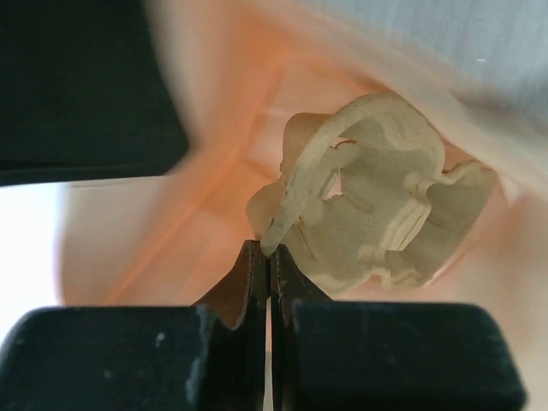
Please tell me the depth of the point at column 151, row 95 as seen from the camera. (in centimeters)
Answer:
About 6.9 centimeters
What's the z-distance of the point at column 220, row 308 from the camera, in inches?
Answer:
About 3.0 inches
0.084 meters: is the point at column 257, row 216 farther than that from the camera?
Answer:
Yes
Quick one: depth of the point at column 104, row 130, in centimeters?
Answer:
About 6.4 centimeters
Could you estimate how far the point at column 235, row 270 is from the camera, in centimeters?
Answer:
About 10.6 centimeters
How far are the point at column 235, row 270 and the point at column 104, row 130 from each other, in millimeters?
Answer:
About 58 millimeters
